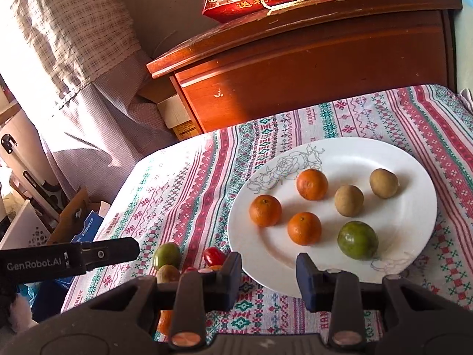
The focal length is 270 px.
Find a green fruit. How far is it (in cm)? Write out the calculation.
Pixel: (356, 238)
Edges: (350, 257), (365, 223)
Size in the image = √((365 − 350)² + (257 − 223)²) = 37 px
Actual size ≈ 2.8 cm
Distance = focal length × actual size / size in the image = 270 × 2.8 / 37 = 20.4 cm
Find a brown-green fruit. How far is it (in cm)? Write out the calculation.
Pixel: (348, 200)
Edges: (334, 201), (363, 201)
Size in the image = 363 − 334 = 29 px
Actual size ≈ 2.6 cm
Distance = focal length × actual size / size in the image = 270 × 2.6 / 29 = 24.2 cm
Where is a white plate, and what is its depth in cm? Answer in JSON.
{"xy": [403, 220], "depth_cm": 21.4}
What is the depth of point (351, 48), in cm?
33.3
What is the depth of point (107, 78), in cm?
50.3
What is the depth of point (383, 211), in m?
0.23
